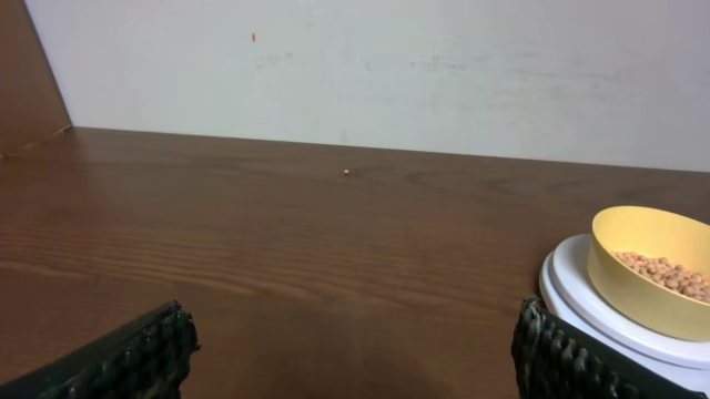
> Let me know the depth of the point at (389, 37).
The camera is 0.522 m from the point at (389, 37).
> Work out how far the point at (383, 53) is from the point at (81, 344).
roughly 0.487 m
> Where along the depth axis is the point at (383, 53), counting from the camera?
Around 0.534 m.
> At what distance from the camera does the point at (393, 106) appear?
Depth: 0.575 m.
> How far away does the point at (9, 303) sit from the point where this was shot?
About 0.297 m from the camera.
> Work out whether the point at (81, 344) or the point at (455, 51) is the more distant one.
The farther one is the point at (455, 51).
